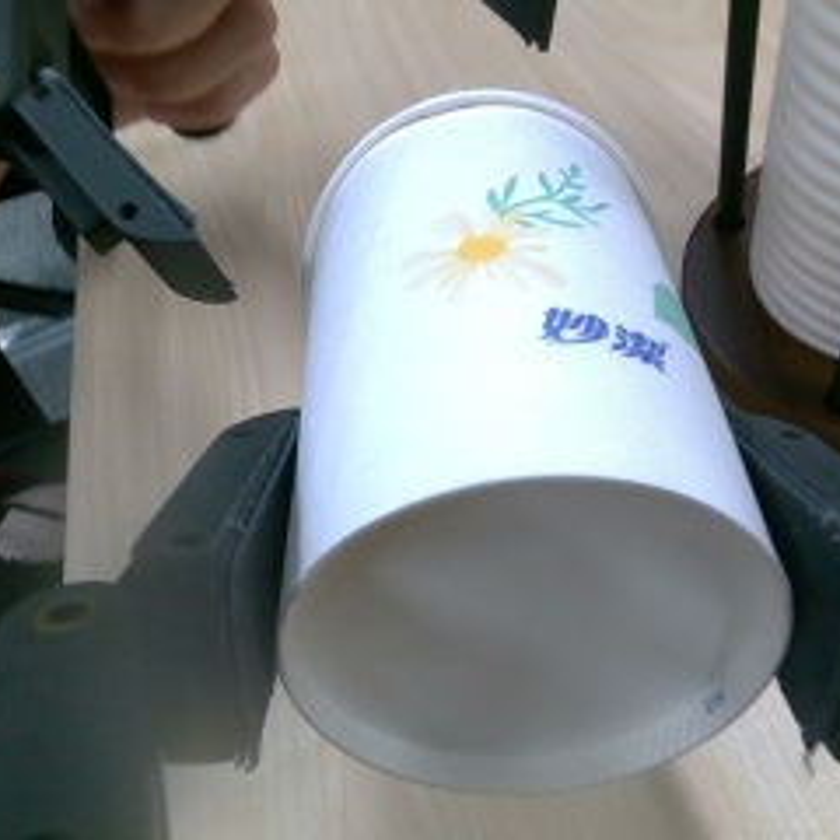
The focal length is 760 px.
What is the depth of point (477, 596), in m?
0.065
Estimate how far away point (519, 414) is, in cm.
6.1
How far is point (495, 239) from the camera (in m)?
0.079
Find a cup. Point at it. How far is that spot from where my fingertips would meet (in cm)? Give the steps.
Where the fingertips would meet: pixel (503, 463), depth: about 11.2 cm
Cup: pixel (533, 621), depth: about 6.8 cm
Ahead = object depth - fingertip depth = 6.8 - 11.2 = -4.4 cm
Right of the fingertips: about -0.1 cm
Down from the fingertips: about 1.1 cm
Distance = sqrt(ahead^2 + right^2 + down^2) = sqrt((-4.4)^2 + (-0.1)^2 + 1.1^2) = 4.5 cm
